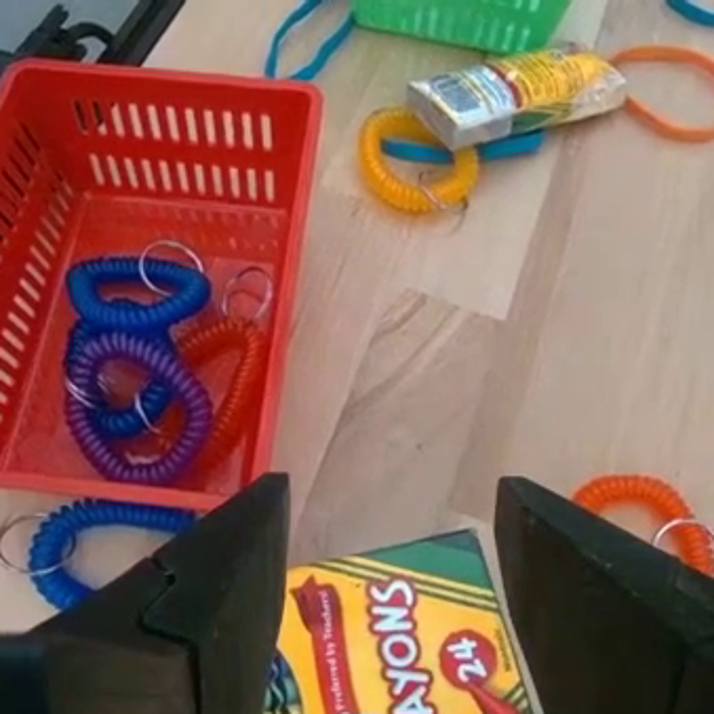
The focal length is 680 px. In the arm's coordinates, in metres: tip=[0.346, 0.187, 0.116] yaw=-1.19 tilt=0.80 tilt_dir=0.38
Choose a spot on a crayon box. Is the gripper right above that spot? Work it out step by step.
Crayon box: pixel (399, 653)
Where the gripper would land: (374, 592)
Gap right in the image ≈ 0.006 m
Gap up in the image ≈ -0.017 m
Image right, in the arm's axes = (cos(yaw), sin(yaw)) = (cos(-1.19), sin(-1.19)) = (0.372, -0.928)
Image up, in the arm's axes = (-sin(yaw), cos(yaw)) = (0.928, 0.372)
Move = gap right * image right + gap up * image up = 0.006 * (0.372, -0.928) + (-0.017) * (0.928, 0.372) = (-0.014, -0.012) m
New position = tip + move = (0.346, 0.187) + (-0.014, -0.012) = (0.332, 0.175) m
Length of the move = sqrt((-0.014)^2 + (-0.012)^2) = 0.018 m
Lined up (within 0.02 m)? 0.018 < 0.02, so yes
